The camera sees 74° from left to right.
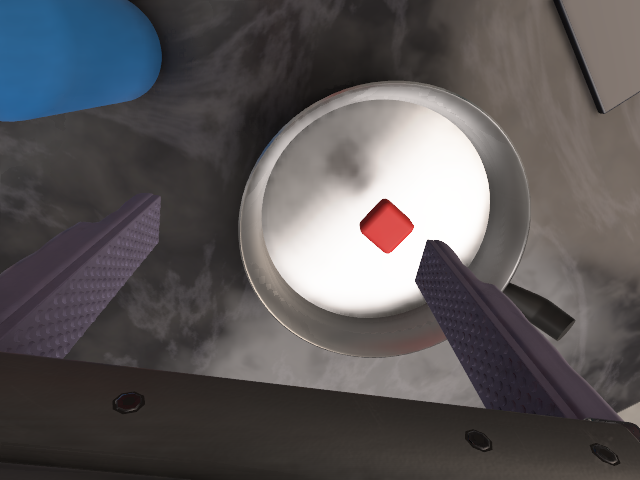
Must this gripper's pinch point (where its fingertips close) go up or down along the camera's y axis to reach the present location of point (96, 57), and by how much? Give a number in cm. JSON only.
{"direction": "up", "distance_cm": 8.8}

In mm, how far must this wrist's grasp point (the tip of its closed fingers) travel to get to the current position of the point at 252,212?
127

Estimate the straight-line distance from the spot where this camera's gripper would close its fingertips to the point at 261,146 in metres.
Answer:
0.150

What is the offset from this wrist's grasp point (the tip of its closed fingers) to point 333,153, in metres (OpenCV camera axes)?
(0.023, -0.068, 0.126)

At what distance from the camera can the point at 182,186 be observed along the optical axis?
1.124ft

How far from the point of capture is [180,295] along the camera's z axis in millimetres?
379

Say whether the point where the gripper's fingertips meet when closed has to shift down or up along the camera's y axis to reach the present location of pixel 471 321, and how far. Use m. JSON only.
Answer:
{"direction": "down", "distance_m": 0.029}

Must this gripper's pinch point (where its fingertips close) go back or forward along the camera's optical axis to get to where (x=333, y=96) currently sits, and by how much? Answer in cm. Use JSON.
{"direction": "forward", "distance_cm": 7.1}

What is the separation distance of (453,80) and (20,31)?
0.273 meters

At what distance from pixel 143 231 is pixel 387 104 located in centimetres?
21.5

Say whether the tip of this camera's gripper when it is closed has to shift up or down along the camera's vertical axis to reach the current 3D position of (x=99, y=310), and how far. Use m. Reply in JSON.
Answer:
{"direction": "down", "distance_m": 0.024}

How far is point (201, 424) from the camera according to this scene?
66mm

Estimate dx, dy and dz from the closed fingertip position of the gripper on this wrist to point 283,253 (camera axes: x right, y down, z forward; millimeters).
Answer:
(-19, 11, 156)

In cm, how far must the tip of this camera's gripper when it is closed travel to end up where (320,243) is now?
15.5

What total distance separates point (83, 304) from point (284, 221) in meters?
0.231

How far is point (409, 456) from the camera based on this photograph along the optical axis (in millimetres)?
67

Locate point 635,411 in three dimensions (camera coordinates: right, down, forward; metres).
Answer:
(1.265, 0.688, 1.705)

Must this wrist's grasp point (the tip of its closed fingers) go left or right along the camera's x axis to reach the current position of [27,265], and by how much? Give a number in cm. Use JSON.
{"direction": "left", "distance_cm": 6.9}

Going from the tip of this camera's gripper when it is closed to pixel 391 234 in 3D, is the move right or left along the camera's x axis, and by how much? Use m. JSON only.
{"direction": "right", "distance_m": 0.060}

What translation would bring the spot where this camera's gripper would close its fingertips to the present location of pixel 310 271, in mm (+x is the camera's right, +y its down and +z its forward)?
(4, 27, 163)
